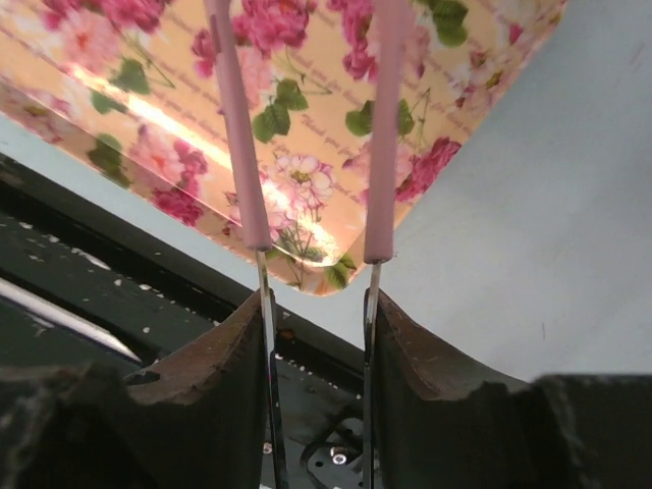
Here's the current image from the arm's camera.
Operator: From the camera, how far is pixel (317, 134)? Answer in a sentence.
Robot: The distance between the camera and pixel (317, 134) comes out to 24.1 centimetres.
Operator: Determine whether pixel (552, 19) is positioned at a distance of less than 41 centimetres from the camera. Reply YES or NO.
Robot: YES
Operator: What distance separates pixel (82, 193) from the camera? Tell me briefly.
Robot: Along the camera's viewing axis, pixel (82, 193) is 26.1 centimetres out.
